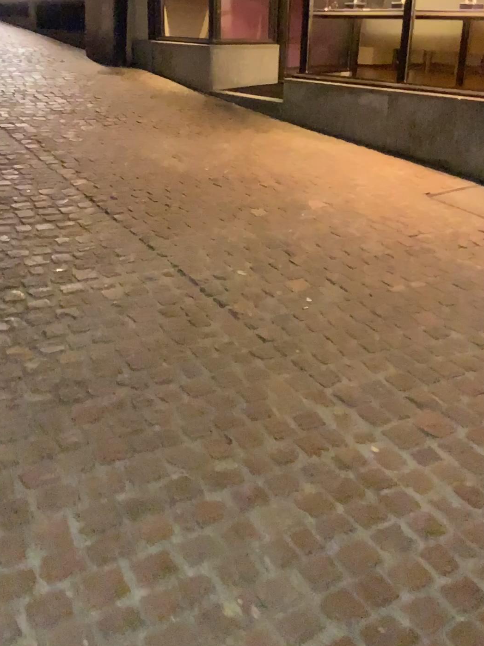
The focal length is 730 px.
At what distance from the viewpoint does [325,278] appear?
324 centimetres

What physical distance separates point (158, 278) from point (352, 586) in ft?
5.67

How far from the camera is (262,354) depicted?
8.56ft

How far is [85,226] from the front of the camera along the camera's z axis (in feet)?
11.8

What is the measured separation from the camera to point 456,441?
222 centimetres

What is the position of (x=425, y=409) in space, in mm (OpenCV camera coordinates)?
(581, 273, 2365)

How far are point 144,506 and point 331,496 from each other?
0.49m

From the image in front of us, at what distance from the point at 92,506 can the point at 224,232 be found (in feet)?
6.73

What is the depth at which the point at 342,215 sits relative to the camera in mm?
4022

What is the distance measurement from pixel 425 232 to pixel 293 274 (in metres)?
0.98

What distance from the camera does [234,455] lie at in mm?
2085

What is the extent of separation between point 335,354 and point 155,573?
3.91 feet

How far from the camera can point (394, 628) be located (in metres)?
1.61

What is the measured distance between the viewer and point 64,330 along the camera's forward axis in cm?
262

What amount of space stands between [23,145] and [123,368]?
9.39ft

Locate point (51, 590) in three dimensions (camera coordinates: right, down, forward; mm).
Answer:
(-411, 573, 1607)

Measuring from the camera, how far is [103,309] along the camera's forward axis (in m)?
2.80

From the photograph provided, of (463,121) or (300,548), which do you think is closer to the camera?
(300,548)

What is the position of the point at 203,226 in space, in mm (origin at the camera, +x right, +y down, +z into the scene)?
(-196, -496, 3731)
